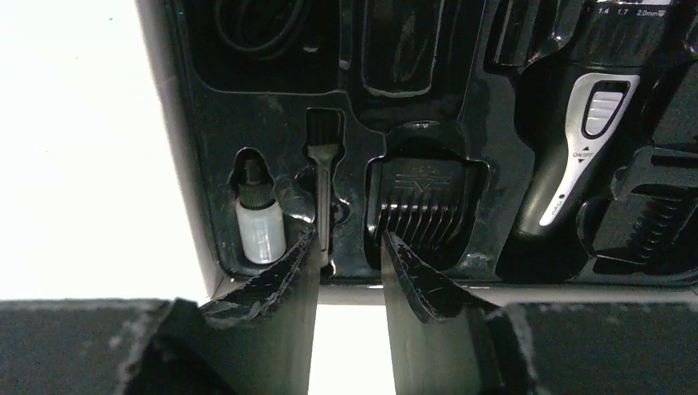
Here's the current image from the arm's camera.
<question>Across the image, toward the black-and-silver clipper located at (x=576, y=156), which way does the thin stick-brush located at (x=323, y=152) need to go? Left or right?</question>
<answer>right</answer>
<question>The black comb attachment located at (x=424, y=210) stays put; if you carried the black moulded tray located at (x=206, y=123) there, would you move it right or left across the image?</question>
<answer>right</answer>
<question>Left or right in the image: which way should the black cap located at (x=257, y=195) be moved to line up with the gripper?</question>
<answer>right</answer>
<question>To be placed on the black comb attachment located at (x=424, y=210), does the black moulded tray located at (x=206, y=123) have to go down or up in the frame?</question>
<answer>down</answer>
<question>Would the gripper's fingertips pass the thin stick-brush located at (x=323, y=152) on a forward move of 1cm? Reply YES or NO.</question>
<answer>NO.</answer>
